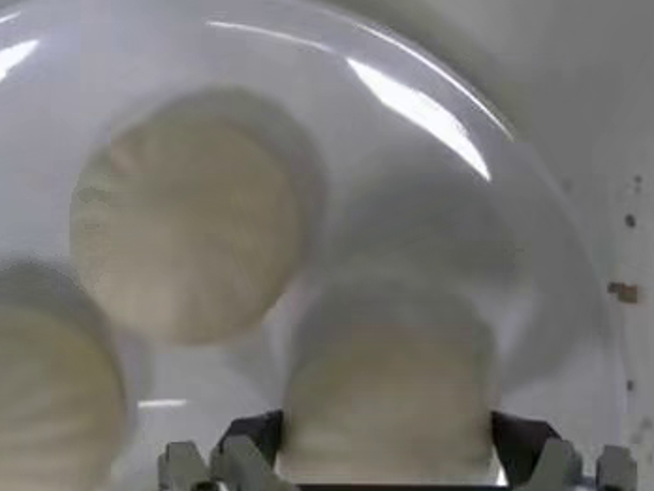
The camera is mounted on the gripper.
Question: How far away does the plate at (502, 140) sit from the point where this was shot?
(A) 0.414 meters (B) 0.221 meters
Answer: B

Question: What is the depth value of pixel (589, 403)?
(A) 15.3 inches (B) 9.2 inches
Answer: B

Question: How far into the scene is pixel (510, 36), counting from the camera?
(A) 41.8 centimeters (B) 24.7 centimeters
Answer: B

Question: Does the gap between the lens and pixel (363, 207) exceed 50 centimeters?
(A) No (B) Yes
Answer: A

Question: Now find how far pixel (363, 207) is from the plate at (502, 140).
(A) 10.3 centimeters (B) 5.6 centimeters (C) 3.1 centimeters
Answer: B

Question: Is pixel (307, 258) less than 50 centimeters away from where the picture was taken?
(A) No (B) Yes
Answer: B

